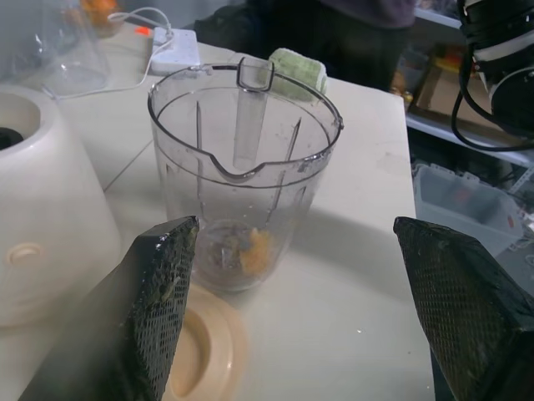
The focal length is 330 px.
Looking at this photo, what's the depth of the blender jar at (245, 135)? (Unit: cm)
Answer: Approximately 29.5 centimeters.
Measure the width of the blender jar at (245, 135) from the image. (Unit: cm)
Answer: Approximately 11.1 centimeters.
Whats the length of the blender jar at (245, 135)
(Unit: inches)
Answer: Approximately 7.1 inches.
